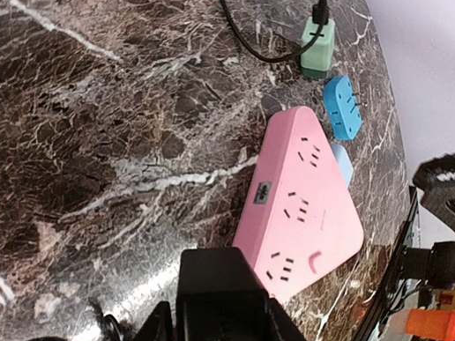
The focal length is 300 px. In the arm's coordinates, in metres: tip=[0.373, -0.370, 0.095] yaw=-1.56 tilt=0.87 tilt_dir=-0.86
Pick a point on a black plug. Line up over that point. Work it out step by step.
Black plug: pixel (219, 301)
Going straight down, the gripper lands at: (218, 313)
Gap right in the picture ≈ -0.011 m
Gap up in the picture ≈ 0.011 m
Picture right, in the arm's axes = (cos(yaw), sin(yaw)) = (cos(-1.56), sin(-1.56)) = (0.011, -1.000)
Picture up, in the arm's axes = (-sin(yaw), cos(yaw)) = (1.000, 0.011)
Move = gap right × picture right + gap up × picture up = -0.011 × (0.011, -1.000) + 0.011 × (1.000, 0.011) = (0.011, 0.011) m
Target = tip + move = (0.373, -0.370) + (0.011, 0.011) = (0.384, -0.359) m
Distance to move = √(0.011² + 0.011²) = 0.016 m
Already lined up (within 0.02 m)? 0.016 < 0.02, so yes
